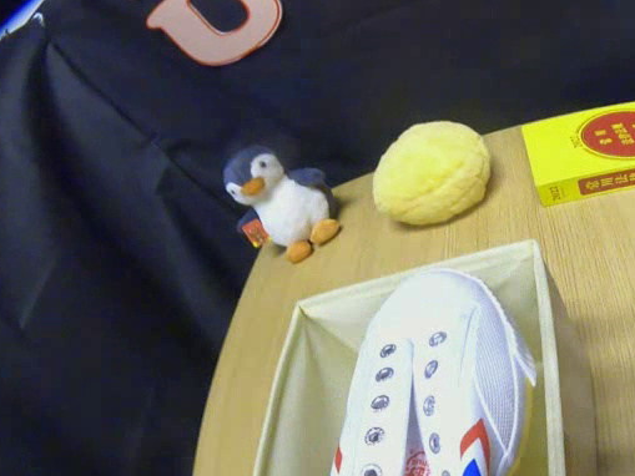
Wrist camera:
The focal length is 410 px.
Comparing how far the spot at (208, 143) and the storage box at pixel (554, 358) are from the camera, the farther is the spot at (208, 143).
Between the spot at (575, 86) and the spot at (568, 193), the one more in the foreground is the spot at (568, 193).
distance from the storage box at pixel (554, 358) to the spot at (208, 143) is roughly 103.7 cm
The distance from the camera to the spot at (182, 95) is 94.5 cm.
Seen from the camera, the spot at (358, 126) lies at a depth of 87.2 cm.
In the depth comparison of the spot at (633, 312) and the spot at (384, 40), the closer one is the spot at (633, 312).
